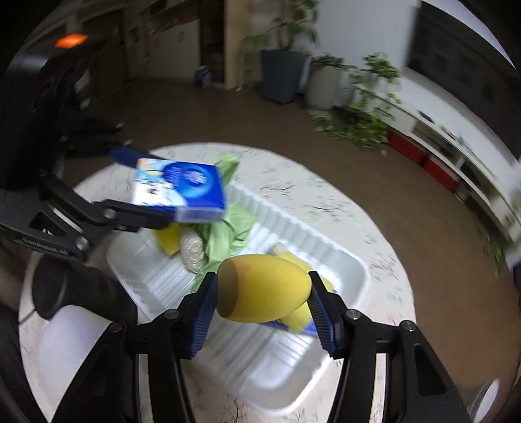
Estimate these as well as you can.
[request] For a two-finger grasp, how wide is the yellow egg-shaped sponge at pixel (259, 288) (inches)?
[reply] 2.0 in
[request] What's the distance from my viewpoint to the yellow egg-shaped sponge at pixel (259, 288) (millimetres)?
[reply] 92 mm
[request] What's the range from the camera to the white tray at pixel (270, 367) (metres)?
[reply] 0.166 m
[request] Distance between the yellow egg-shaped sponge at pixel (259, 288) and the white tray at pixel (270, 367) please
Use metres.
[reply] 0.136 m
